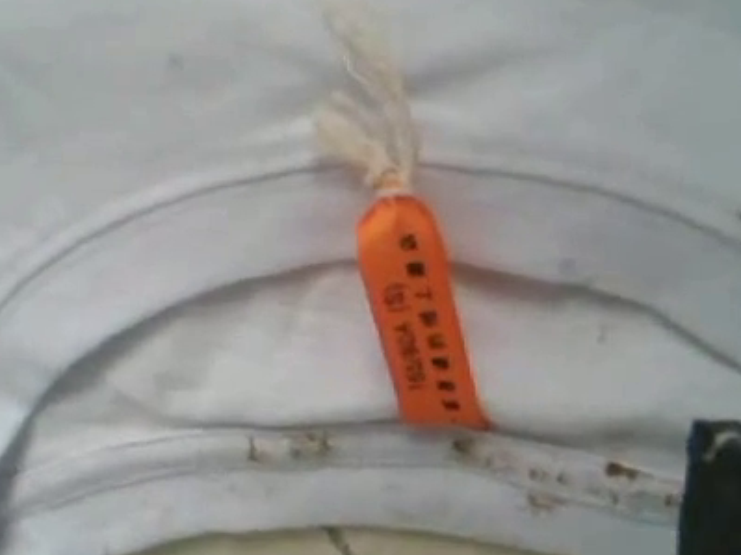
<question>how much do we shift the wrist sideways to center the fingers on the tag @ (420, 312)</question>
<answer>Right: 1.6 centimeters.</answer>
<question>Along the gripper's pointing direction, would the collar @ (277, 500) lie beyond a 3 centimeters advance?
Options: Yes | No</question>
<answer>Yes</answer>
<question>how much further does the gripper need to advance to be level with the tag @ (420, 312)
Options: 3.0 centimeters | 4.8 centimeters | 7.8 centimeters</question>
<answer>3.0 centimeters</answer>
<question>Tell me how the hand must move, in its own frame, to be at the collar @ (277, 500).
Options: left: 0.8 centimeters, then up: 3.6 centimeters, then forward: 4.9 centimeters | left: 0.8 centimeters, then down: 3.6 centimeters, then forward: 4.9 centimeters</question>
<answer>left: 0.8 centimeters, then down: 3.6 centimeters, then forward: 4.9 centimeters</answer>
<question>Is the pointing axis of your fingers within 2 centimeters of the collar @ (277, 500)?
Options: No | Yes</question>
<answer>No</answer>
